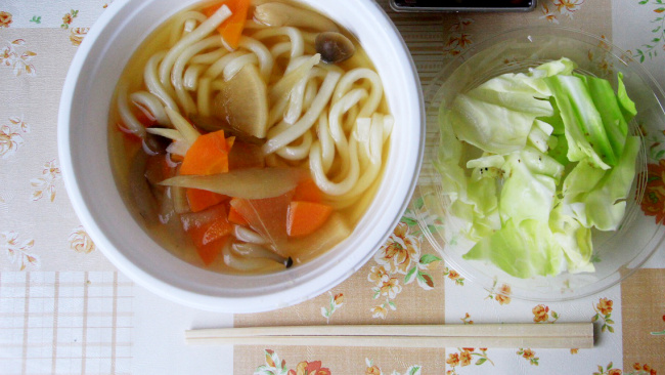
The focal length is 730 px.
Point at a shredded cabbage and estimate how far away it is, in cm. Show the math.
Position in the image: (538, 165)
Edge pixels: (503, 269), (571, 60)
Span in pixels = √((571 - 503)² + (269 - 60)²) = 220 px
Real span ≈ 10.8 cm
Distance = focal length × real span / span in pixels = 730 × 10.8 / 220 = 35.8 cm
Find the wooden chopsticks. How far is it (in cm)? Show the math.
Position in the image: (405, 335)
Edge pixels: (184, 335), (592, 335)
Span in pixels = 592 - 184 = 408 px
Real span ≈ 21.6 cm
Distance = focal length × real span / span in pixels = 730 × 21.6 / 408 = 38.6 cm
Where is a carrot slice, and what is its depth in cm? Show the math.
Position in the image: (266, 216)
Edge pixels: (234, 198), (286, 235)
Span in pixels = √((286 - 234)² + (235 - 198)²) = 64 px
Real span ≈ 3.1 cm
Distance = focal length × real span / span in pixels = 730 × 3.1 / 64 = 35.4 cm
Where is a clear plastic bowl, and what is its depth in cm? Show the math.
Position in the image: (644, 125)
Edge pixels: (539, 29), (570, 297)
Span in pixels = √((570 - 539)² + (297 - 29)²) = 270 px
Real span ≈ 14.0 cm
Distance = focal length × real span / span in pixels = 730 × 14.0 / 270 = 37.9 cm
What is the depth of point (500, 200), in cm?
36.7
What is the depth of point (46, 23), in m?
0.405
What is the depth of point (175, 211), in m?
0.357
